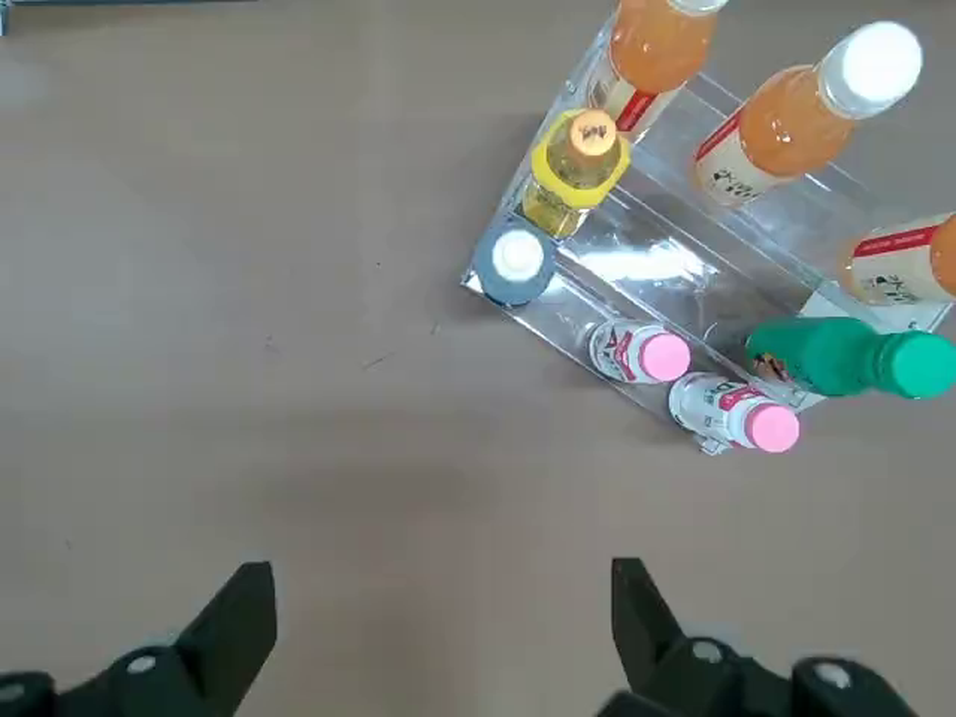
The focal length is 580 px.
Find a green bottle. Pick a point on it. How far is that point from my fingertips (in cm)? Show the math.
Where the fingertips would meet: pixel (448, 563), depth: about 15.6 cm
Green bottle: pixel (834, 354), depth: about 43.6 cm
Ahead = object depth - fingertip depth = 43.6 - 15.6 = 28.0 cm
Right of the fingertips: about 27.7 cm
Down from the fingertips: about -5.9 cm
Total distance = sqrt(ahead^2 + right^2 + down^2) = sqrt(28.0^2 + 27.7^2 + (-5.9)^2) = 39.8 cm
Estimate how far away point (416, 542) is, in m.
0.691
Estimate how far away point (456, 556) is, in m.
0.690
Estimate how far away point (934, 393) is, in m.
0.366
